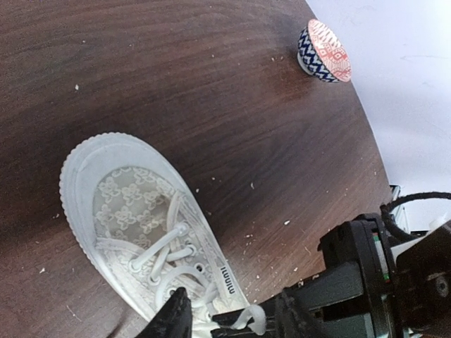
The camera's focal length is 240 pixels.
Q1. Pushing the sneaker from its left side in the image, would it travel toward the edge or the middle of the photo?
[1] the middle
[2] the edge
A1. [1]

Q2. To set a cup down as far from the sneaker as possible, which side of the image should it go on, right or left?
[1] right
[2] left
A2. [1]

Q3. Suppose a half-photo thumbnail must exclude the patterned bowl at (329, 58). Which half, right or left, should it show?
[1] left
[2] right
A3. [1]

